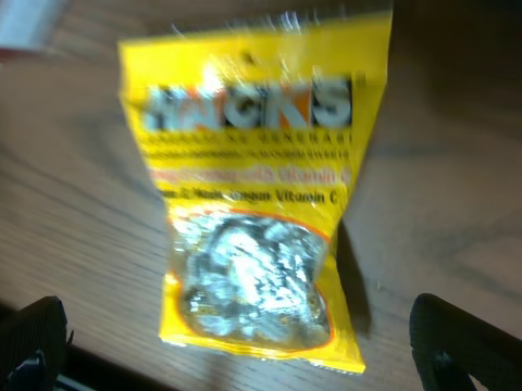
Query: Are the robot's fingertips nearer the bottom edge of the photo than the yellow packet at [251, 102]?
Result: yes
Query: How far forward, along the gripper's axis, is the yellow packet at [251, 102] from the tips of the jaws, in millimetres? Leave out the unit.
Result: 69
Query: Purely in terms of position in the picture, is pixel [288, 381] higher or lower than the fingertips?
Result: lower
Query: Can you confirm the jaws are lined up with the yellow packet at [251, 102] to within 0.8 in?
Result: no
